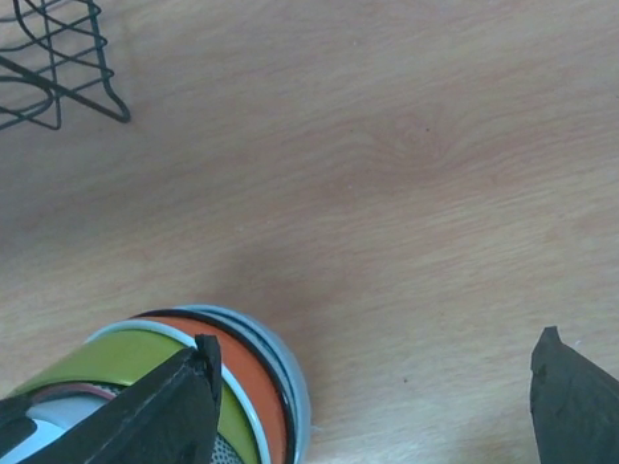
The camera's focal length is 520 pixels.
Input: Bucketing x into two bins where bin 0 is the left half, which does the part of the yellow-green bowl at pixel column 118, row 358 fall in, column 0 or column 1?
A) column 0
B) column 1
Output: A
Input: Which way should the yellow-green bowl at pixel column 118, row 358 slide to reach the farther side edge of the photo, left or right?
A) left
B) right
Output: B
